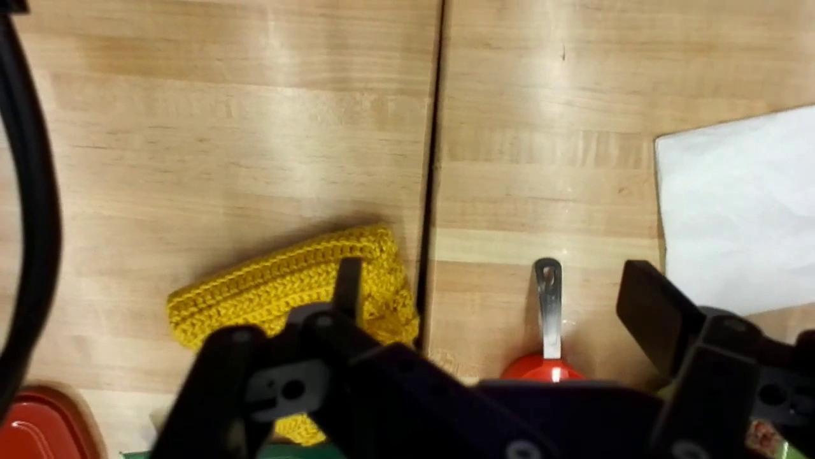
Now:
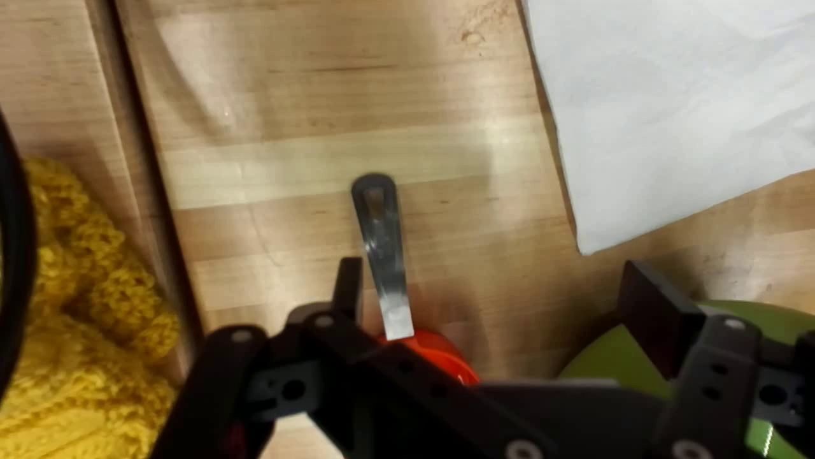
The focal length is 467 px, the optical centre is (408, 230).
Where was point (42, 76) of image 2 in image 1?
[389, 181]
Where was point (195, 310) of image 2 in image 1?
[422, 318]
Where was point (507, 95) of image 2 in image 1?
[638, 225]
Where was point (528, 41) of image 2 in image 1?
[658, 197]
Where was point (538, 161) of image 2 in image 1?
hidden
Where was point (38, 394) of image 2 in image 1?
hidden
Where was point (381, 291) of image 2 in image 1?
[540, 328]
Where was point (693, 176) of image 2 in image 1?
[752, 292]
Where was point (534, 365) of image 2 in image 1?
hidden
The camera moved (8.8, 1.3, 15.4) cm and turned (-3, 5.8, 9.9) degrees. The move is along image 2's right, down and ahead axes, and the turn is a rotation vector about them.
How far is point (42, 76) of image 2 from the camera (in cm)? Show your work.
Match in image 1: (389, 181)
Lens distortion: small
Corrected for the turn = (389, 181) rotated by (3, -5.8, -9.9) degrees = (331, 164)
Shift in x = 331 - 42 = 289 px
Pixels from centre = 331 - 408 = -77 px
Depth = (focal length * move right - pixels from centre * move ahead) / shift = (467 * 8.8 - (-77) * 15.4) / 289 = (4109.6 - (-1185.8)) / 289 = 5295.4 / 289 = 18.3 cm
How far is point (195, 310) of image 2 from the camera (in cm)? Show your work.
Match in image 1: (422, 318)
Lens distortion: small
Corrected for the turn = (422, 318) rotated by (3, -5.8, -9.9) degrees = (388, 293)
Shift in x = 388 - 195 = 193 px
Pixels from centre = 388 - 408 = -20 px
Depth = (focal length * move right - pixels from centre * move ahead) / shift = (467 * 8.8 - (-20) * 15.4) / 193 = (4109.6 - (-308)) / 193 = 4417.6 / 193 = 22.9 cm
